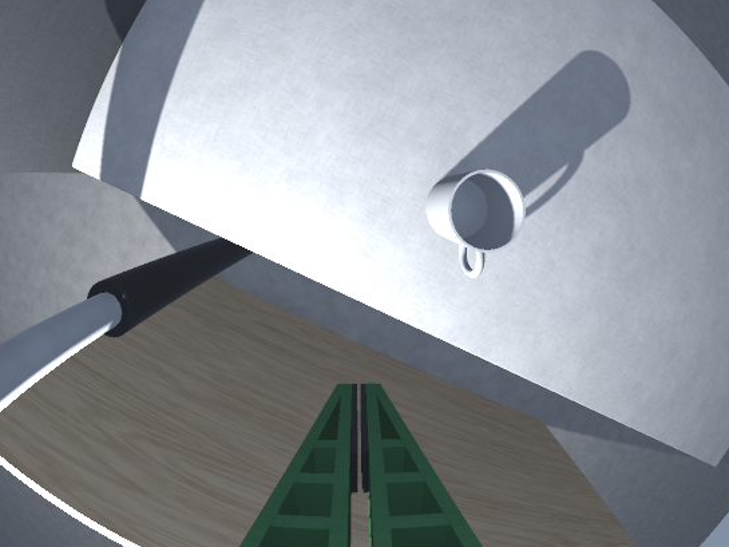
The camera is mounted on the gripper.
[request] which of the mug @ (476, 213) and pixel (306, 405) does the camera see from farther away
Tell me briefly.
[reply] Between the mug @ (476, 213) and pixel (306, 405), the one lying at greater depth is pixel (306, 405).
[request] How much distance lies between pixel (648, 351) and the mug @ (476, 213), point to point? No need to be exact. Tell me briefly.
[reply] Pixel (648, 351) and the mug @ (476, 213) are 17 inches apart.
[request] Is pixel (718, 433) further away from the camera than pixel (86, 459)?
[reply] Yes.
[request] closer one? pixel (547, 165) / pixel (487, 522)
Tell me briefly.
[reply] Of pixel (547, 165) and pixel (487, 522), the one in front from the camera's view is pixel (547, 165).
